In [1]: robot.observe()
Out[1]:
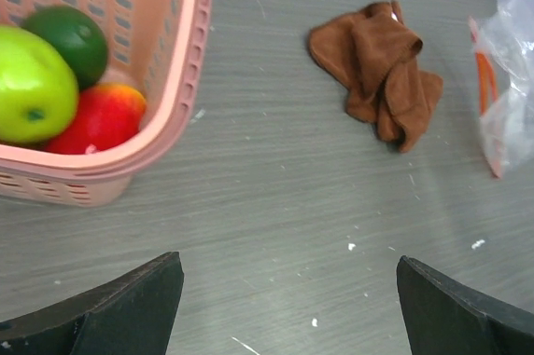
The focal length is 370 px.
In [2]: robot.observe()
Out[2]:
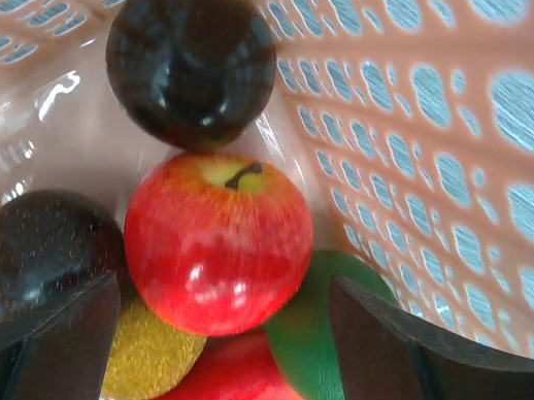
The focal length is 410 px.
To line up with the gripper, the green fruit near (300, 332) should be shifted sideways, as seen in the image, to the left.
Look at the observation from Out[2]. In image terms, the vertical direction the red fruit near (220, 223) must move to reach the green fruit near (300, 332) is down.
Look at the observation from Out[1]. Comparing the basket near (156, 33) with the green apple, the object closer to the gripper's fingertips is the green apple.
